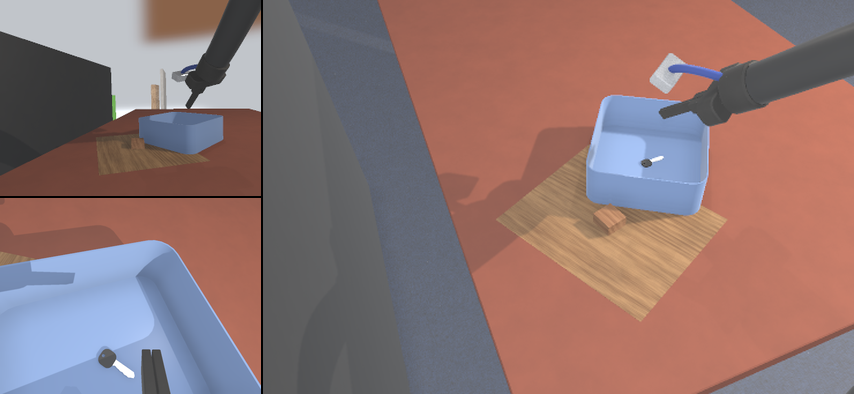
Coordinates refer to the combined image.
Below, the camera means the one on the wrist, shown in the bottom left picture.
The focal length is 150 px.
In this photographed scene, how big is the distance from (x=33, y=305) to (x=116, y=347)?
0.127 metres

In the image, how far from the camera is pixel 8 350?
179 millimetres

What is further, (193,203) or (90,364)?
(193,203)

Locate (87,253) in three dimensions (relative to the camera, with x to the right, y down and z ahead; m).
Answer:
(-0.047, -0.047, 0.165)

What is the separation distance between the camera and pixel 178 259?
0.184 m

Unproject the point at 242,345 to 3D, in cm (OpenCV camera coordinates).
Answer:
(17.5, 7.7, 23.5)

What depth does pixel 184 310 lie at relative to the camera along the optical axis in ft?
0.660

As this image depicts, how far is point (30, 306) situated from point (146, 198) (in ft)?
1.136

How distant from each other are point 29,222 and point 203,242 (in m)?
0.347

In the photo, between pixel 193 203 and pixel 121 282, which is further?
pixel 193 203

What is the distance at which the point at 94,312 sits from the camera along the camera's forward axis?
0.216 m

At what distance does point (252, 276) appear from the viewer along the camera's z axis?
0.307 metres

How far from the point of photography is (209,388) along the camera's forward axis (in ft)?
0.637

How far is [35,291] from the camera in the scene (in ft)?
0.620

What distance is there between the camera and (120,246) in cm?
17.6

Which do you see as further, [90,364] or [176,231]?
[176,231]

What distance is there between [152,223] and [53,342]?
0.968ft
